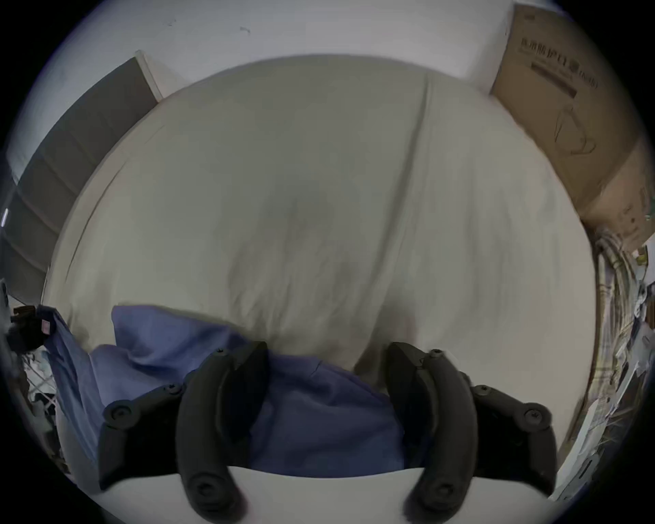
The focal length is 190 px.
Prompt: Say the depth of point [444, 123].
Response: 17.6 centimeters

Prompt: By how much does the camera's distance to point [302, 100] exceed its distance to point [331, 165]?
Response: 5.6 centimeters

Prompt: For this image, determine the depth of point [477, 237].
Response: 11.4 centimeters

